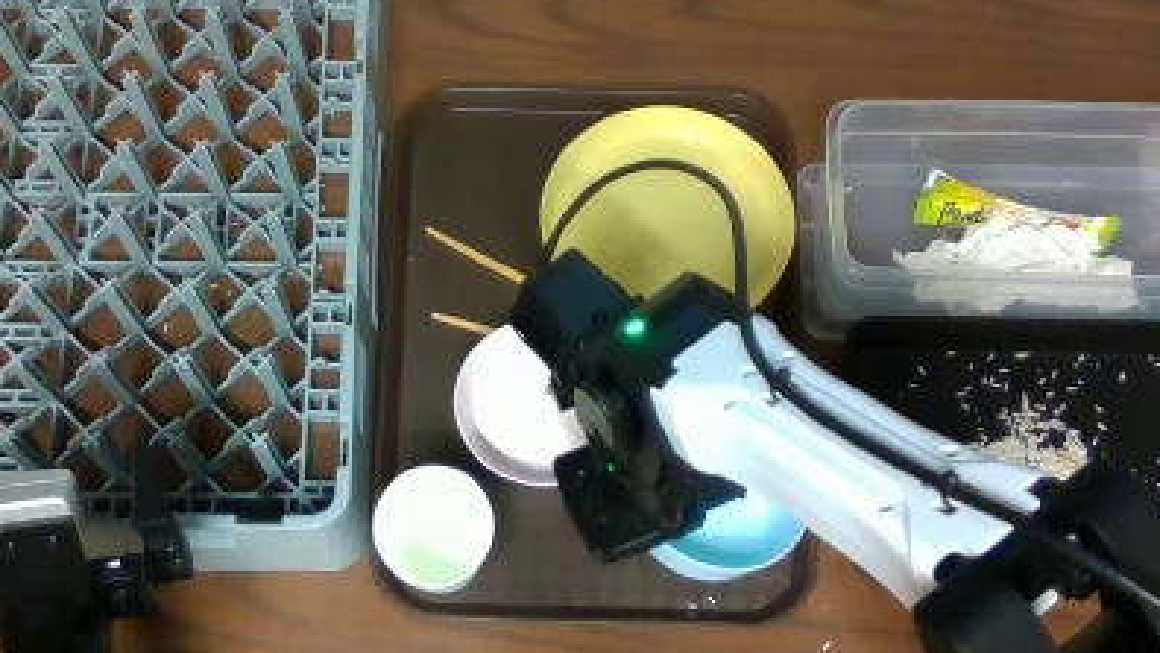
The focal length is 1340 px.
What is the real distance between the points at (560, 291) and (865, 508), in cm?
24.6
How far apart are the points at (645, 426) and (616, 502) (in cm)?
14.8
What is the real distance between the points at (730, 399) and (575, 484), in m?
0.23
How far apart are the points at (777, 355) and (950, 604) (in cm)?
16.1
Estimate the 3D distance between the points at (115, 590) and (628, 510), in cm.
29.0
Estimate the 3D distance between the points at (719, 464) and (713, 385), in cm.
4.1
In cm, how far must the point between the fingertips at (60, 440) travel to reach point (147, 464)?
6.1
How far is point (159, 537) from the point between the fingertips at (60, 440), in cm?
9.4
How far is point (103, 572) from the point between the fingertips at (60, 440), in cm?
9.8
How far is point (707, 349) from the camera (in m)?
0.61
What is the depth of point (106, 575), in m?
0.69
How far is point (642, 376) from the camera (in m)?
0.61
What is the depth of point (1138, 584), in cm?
46.2
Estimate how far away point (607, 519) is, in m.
0.78
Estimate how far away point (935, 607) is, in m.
0.46
